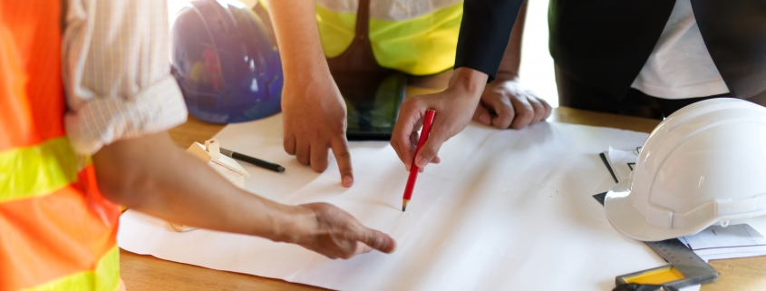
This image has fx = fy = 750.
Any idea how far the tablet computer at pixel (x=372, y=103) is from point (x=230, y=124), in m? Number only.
0.27
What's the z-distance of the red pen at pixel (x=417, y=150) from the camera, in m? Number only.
1.18
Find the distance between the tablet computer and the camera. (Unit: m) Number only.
1.43
